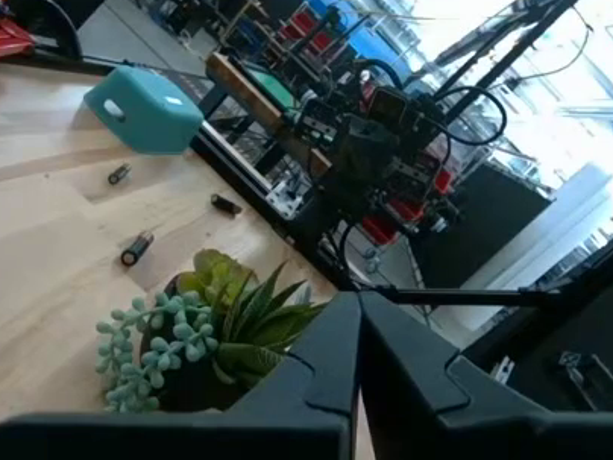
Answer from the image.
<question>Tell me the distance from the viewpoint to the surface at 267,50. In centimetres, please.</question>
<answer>541.3 cm.</answer>
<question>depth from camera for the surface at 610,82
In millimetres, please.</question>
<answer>4395 mm.</answer>
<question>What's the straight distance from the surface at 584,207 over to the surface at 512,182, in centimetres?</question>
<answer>83.7 cm.</answer>
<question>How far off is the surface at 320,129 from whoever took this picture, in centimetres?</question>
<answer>61.5 cm.</answer>
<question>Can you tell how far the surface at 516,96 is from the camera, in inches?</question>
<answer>203.7 in.</answer>
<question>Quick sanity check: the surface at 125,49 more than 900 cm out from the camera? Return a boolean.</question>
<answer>False</answer>
